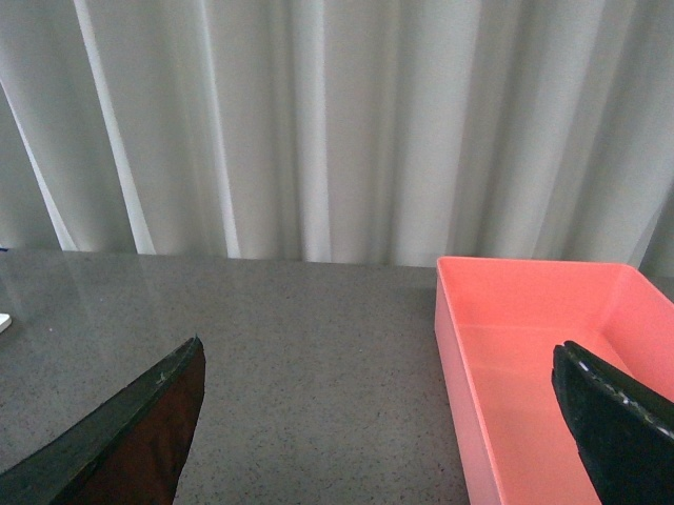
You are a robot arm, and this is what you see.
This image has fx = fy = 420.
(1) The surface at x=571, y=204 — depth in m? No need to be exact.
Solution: 0.67 meters
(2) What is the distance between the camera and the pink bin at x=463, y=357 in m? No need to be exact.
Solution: 0.37 meters
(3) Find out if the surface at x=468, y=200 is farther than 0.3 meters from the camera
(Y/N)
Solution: Y
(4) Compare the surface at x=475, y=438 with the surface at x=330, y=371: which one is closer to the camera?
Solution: the surface at x=475, y=438
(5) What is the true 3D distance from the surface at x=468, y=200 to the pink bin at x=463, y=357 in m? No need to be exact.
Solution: 0.38 meters
